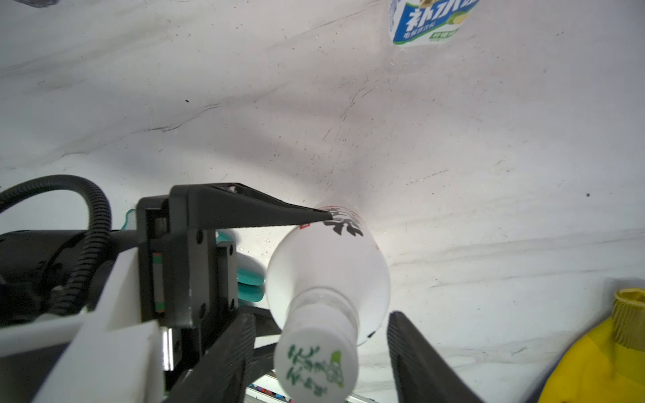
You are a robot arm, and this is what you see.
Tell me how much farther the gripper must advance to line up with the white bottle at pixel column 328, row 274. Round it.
2 cm

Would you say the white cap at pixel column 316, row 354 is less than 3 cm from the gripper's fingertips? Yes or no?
Yes

